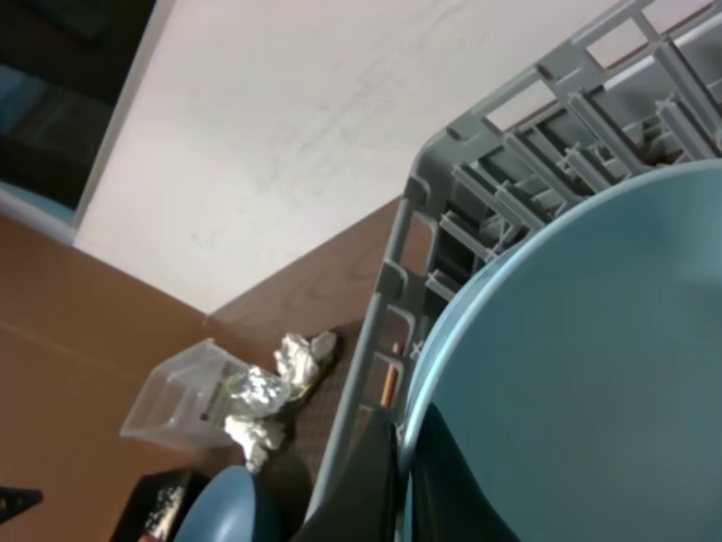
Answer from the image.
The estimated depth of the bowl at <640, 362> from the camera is 12.1 centimeters.
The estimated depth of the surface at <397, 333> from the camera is 37.4 centimeters.
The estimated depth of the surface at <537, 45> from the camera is 44.1 centimeters.
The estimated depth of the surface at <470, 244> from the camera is 36.7 centimeters.
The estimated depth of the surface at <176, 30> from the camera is 57.8 centimeters.
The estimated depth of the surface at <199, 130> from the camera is 71.2 centimeters.
